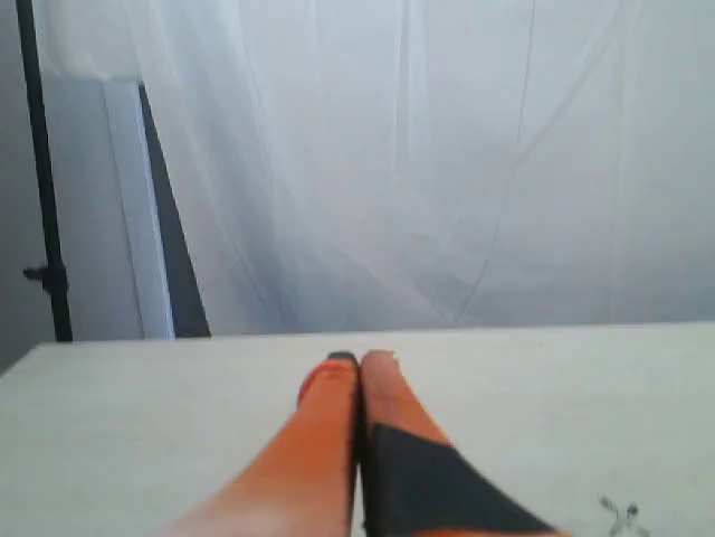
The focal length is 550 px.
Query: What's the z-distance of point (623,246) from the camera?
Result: 78.9 centimetres
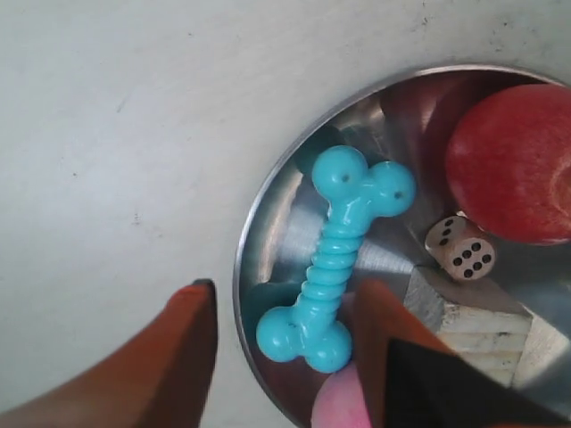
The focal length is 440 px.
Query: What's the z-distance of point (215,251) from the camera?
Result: 25.8 centimetres
